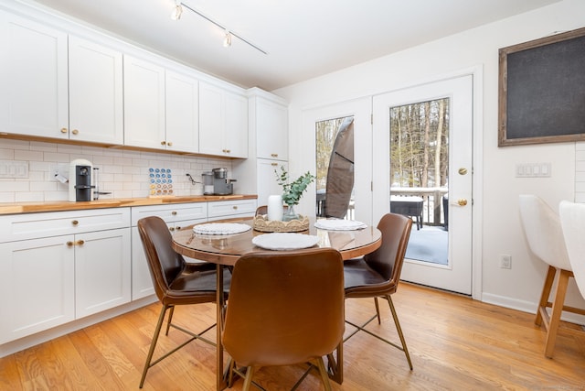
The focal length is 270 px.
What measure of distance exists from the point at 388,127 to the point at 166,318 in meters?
2.81

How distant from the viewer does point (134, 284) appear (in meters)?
2.26

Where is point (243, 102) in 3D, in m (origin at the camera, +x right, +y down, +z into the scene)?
(-0.63, -1.19, 3.43)

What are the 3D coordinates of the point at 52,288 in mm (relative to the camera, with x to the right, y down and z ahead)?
(-1629, 633, 1822)

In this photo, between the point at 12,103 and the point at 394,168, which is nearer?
the point at 12,103

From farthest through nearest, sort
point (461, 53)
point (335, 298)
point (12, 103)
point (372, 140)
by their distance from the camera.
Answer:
point (372, 140) > point (461, 53) > point (12, 103) > point (335, 298)

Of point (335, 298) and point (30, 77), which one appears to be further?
point (30, 77)

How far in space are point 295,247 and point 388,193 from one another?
213 centimetres

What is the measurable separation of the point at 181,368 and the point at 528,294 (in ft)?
8.92

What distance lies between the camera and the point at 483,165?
2.42 m

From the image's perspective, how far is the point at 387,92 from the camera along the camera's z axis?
2959 mm

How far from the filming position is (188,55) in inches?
115

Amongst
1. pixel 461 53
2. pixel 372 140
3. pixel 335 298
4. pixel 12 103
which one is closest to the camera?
pixel 335 298

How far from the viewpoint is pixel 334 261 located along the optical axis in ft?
2.89

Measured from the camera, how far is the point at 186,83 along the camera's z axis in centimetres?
282

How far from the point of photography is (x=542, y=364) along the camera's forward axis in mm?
1568

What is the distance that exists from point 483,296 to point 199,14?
137 inches

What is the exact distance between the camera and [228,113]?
10.7ft

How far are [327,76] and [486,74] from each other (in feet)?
5.62

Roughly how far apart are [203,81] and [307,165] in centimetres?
161

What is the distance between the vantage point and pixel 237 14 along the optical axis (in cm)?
223

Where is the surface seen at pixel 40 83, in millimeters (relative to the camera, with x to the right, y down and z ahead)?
(-1786, -791, 1903)

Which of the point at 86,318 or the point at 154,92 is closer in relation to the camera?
the point at 86,318
